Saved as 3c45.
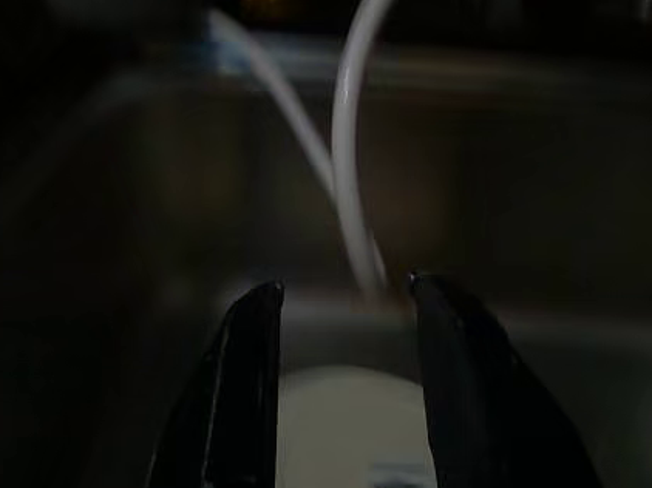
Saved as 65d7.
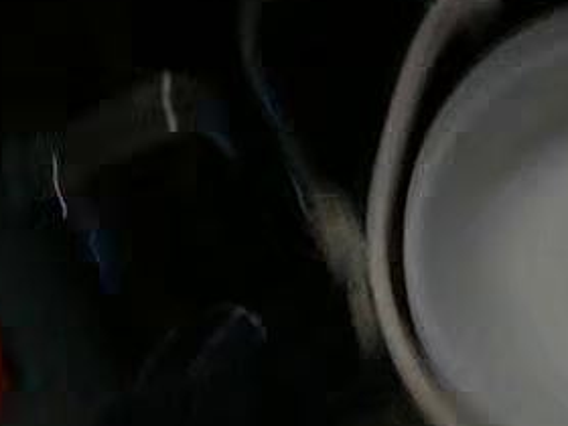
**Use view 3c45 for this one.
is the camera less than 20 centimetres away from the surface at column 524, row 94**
No

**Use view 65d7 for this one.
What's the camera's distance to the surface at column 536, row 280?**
Around 34.1 centimetres

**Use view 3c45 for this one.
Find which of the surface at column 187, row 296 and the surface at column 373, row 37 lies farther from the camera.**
The surface at column 187, row 296

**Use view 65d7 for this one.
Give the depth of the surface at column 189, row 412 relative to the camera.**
Around 8.5 centimetres

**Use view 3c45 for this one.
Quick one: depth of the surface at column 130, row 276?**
Around 37.7 centimetres

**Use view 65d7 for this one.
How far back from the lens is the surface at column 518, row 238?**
Around 34.4 centimetres

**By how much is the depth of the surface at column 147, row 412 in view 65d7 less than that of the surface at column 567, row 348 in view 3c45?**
34.8 centimetres

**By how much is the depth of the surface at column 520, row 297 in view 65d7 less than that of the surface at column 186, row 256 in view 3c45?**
7.8 centimetres

